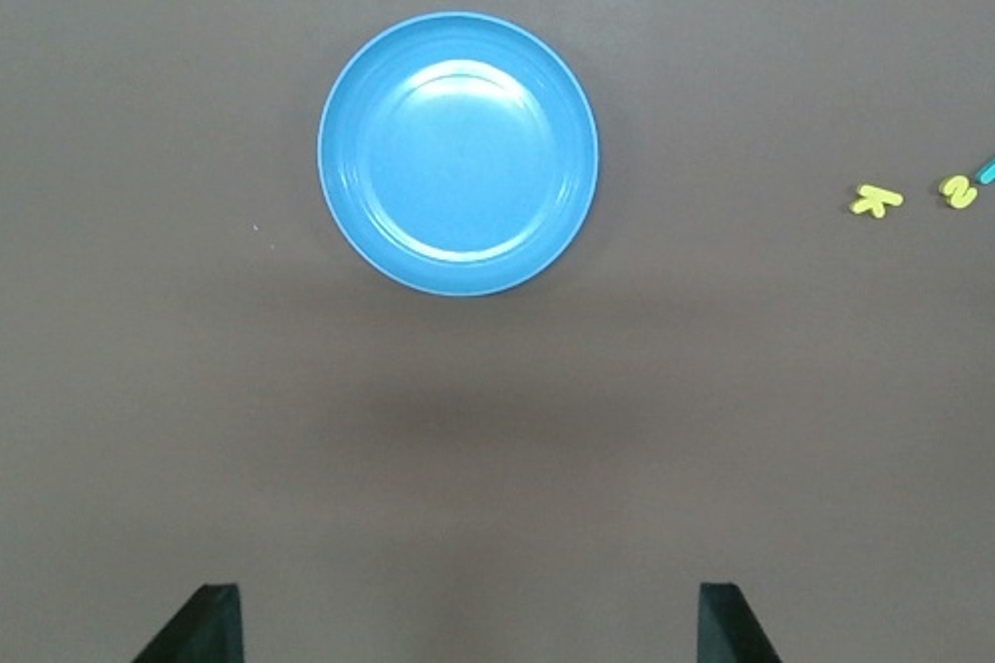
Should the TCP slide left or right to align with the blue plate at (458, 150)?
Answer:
Easy: left.
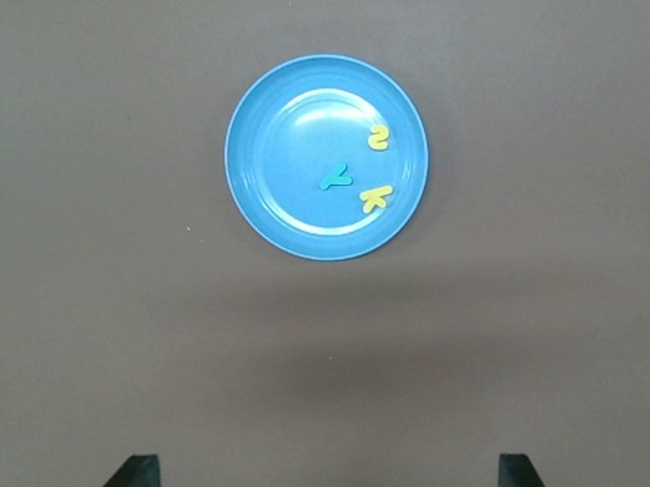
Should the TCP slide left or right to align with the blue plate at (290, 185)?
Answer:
Easy: left.
